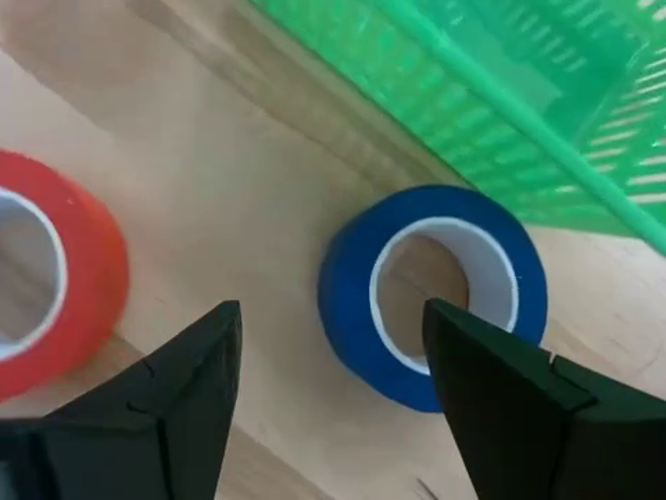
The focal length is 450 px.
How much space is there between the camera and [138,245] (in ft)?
0.42

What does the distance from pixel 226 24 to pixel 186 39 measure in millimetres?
14

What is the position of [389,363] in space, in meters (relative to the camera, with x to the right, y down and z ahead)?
(0.016, 0.032, 0.129)

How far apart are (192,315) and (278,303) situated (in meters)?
0.03

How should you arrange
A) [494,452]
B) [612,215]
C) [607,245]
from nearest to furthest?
[494,452]
[612,215]
[607,245]

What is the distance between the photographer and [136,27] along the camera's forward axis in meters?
0.14

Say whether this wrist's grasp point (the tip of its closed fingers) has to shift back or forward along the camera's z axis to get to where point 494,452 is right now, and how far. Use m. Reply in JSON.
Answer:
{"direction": "back", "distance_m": 0.030}

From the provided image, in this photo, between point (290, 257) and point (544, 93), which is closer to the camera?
point (290, 257)

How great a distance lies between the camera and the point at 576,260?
0.511ft

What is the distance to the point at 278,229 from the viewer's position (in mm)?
138

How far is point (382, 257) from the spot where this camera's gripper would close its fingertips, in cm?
2.8

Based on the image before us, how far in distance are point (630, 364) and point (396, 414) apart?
82 millimetres

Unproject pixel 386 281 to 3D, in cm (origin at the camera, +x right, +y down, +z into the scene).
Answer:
(1.6, 1.0, 14.3)

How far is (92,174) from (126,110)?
22 mm

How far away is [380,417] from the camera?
0.451ft

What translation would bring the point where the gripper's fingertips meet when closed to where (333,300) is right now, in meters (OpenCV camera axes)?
(-0.003, -0.004, 0.019)

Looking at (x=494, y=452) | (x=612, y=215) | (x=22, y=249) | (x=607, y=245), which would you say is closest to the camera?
(x=494, y=452)

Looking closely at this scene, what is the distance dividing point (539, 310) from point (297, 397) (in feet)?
0.25

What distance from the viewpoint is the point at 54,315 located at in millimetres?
102

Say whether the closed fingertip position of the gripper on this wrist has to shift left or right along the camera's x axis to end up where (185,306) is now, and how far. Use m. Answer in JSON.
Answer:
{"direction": "left", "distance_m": 0.046}

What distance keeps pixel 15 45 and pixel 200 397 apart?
12.7cm

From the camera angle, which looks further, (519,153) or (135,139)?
(135,139)

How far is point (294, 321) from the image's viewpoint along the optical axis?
13.6 centimetres

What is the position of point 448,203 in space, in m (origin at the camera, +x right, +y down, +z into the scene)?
(0.033, -0.014, 0.134)

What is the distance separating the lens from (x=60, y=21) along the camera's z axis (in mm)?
131

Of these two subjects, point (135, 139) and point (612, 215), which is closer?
point (612, 215)

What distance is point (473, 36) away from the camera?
0.16 meters
